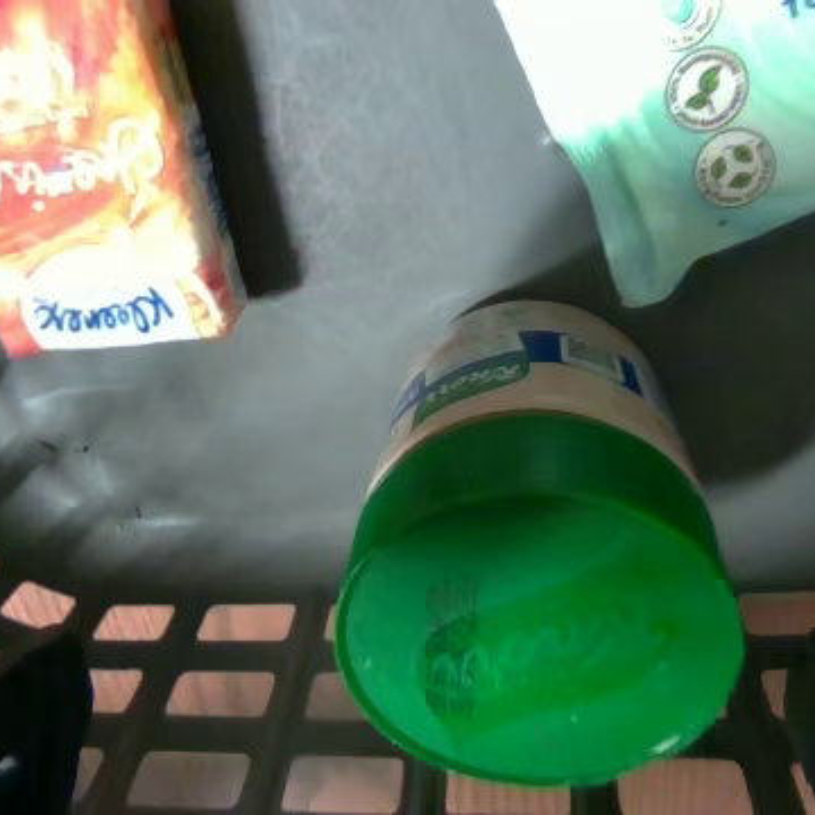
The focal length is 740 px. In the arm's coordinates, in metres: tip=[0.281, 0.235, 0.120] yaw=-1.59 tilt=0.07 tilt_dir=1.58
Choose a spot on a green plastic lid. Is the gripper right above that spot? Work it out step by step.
Green plastic lid: pixel (539, 632)
Spot straight below the gripper: (433, 566)
Error right in the picture ≈ 0.017 m
Error up in the picture ≈ -0.012 m
Picture right, in the arm's axes = (cos(yaw), sin(yaw)) = (cos(-1.59), sin(-1.59)) = (-0.019, -1.000)
Picture up, in the arm's axes = (-sin(yaw), cos(yaw)) = (1.000, -0.019)
Move = error right × picture right + error up × picture up = 0.017 × (-0.019, -1.000) + (-0.012) × (1.000, -0.019) = (-0.012, -0.017) m
Goal = tip + move = (0.281, 0.235) + (-0.012, -0.017) = (0.269, 0.218) m
Length of the move = √((-0.012)² + (-0.017)²) = 0.021 m
Lined up (within 0.02 m)? 0.021 ≥ 0.02, so no
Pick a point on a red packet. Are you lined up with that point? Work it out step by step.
Red packet: pixel (41, 82)
Spot straight below the gripper: (433, 566)
Error right in the picture ≈ -0.079 m
Error up in the picture ≈ 0.065 m
Picture right, in the arm's axes = (cos(yaw), sin(yaw)) = (cos(-1.59), sin(-1.59)) = (-0.019, -1.000)
Picture up, in the arm's axes = (-sin(yaw), cos(yaw)) = (1.000, -0.019)
Move = error right × picture right + error up × picture up = -0.079 × (-0.019, -1.000) + 0.065 × (1.000, -0.019) = (0.067, 0.078) m
Goal = tip + move = (0.281, 0.235) + (0.067, 0.078) = (0.348, 0.313) m
Length of the move = √(0.067² + 0.078²) = 0.103 m
Lined up (within 0.02 m)? 0.103 ≥ 0.02, so no
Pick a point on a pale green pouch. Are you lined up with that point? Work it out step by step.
Pale green pouch: pixel (734, 109)
Spot straight below the gripper: (433, 566)
Error right in the picture ≈ 0.051 m
Error up in the picture ≈ 0.063 m
Picture right, in the arm's axes = (cos(yaw), sin(yaw)) = (cos(-1.59), sin(-1.59)) = (-0.019, -1.000)
Picture up, in the arm's axes = (-sin(yaw), cos(yaw)) = (1.000, -0.019)
Move = error right × picture right + error up × picture up = 0.051 × (-0.019, -1.000) + 0.063 × (1.000, -0.019) = (0.062, -0.052) m
Goal = tip + move = (0.281, 0.235) + (0.062, -0.052) = (0.343, 0.183) m
Length of the move = √(0.062² + (-0.052)²) = 0.081 m
Lined up (within 0.02 m)? 0.081 ≥ 0.02, so no
